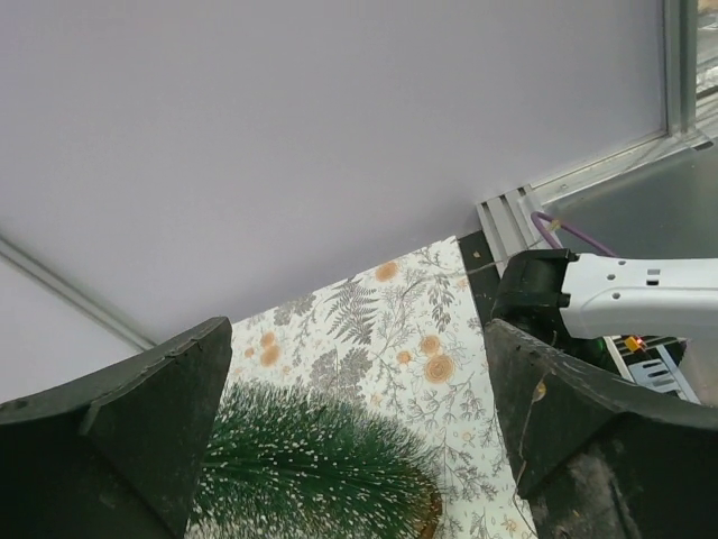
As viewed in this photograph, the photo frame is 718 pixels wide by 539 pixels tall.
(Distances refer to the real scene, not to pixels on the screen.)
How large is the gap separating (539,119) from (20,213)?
82.5cm

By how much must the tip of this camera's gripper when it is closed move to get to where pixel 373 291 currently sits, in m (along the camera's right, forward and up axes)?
(0.022, 0.560, -0.009)

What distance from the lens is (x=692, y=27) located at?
0.518 m

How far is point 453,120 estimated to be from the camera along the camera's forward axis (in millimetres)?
617

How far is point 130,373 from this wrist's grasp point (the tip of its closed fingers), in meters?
0.073

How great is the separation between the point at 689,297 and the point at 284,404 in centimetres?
29.5

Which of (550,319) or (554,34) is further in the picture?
(554,34)

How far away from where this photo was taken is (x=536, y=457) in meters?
0.105

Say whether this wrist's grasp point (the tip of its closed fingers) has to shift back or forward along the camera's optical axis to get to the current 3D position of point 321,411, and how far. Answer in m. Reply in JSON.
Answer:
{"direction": "forward", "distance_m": 0.141}

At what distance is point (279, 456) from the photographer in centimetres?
23.6

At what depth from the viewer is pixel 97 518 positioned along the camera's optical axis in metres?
0.076

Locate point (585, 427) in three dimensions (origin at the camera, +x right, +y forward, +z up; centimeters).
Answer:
(4.3, 8.2, -2.9)

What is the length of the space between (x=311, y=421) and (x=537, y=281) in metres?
0.240

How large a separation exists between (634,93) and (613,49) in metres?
0.077

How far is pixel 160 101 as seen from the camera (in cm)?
58.9

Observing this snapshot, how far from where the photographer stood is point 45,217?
0.716 metres

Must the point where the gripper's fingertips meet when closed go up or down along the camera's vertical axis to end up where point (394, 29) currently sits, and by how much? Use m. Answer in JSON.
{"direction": "up", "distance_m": 0.319}

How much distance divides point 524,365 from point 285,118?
1.874 feet

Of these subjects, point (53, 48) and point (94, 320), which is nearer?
point (53, 48)

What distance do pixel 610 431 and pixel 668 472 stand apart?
0.014 metres

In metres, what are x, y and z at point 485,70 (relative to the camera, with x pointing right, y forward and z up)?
(0.163, 0.568, 0.266)

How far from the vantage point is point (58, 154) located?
0.639m

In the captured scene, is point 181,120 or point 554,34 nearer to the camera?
point 554,34

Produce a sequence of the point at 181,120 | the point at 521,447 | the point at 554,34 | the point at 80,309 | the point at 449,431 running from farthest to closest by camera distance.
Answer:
the point at 80,309, the point at 181,120, the point at 554,34, the point at 449,431, the point at 521,447

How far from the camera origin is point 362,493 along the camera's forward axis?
294 mm

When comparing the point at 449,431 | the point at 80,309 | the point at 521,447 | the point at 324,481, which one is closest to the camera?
the point at 521,447

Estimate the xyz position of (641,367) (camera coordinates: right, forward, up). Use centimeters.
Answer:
(28.4, 43.8, -9.5)
